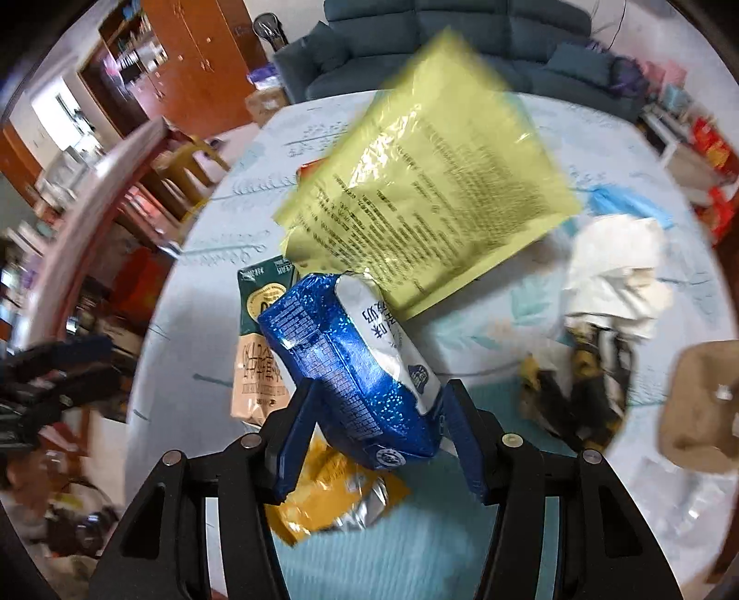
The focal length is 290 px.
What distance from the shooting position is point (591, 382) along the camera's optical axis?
0.103 meters

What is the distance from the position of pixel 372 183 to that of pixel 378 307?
62 mm

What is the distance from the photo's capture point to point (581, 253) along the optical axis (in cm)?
14.9

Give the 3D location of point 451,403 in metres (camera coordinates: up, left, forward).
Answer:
(-0.034, -0.027, 0.103)

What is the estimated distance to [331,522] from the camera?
11.9 centimetres

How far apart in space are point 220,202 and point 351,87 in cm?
132.5

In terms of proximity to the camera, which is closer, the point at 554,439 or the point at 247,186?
the point at 554,439

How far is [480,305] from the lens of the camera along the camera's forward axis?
175 mm

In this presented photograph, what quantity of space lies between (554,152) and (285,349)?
0.325m

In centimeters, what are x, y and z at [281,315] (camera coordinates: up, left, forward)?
(0.1, 4.3, 11.8)

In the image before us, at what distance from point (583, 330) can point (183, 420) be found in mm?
288

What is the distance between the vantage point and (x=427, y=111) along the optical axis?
0.111m

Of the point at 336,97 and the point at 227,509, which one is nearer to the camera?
the point at 227,509

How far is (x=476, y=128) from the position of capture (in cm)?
11.1

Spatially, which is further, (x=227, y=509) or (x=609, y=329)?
(x=609, y=329)

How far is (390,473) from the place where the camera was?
0.140 meters

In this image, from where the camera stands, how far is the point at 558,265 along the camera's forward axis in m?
0.177

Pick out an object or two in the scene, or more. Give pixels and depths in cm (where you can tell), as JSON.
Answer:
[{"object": "tabletop", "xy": [462, 545], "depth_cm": 11.6}, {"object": "glittery blue carton", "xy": [351, 365], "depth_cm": 11.4}, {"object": "orange foil wrapper", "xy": [324, 499], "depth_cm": 12.6}, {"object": "yellow-green printed pouch", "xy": [430, 185]}]
